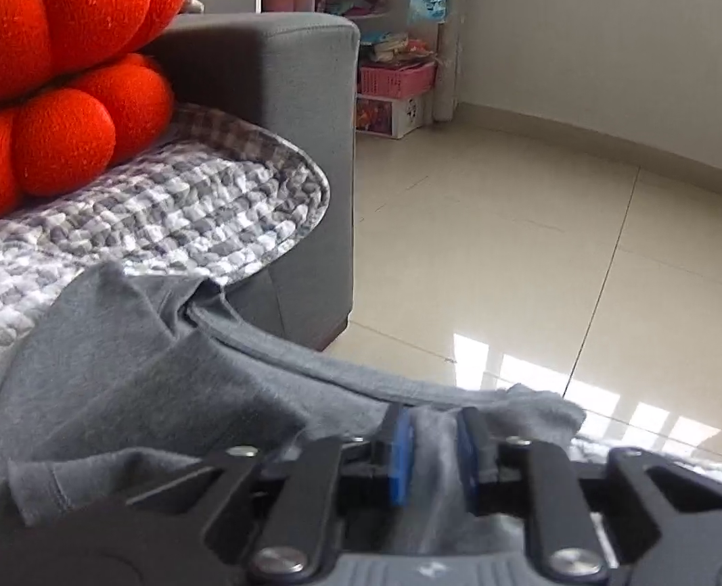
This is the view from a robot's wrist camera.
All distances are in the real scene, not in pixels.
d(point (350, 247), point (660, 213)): 108 cm
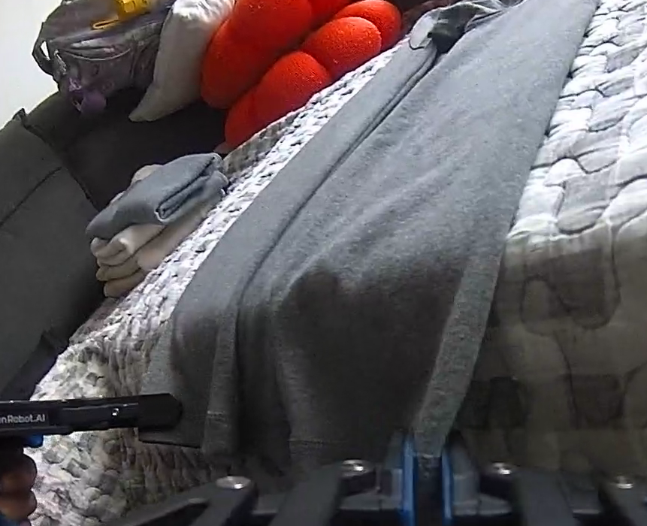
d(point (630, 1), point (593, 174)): 17 cm
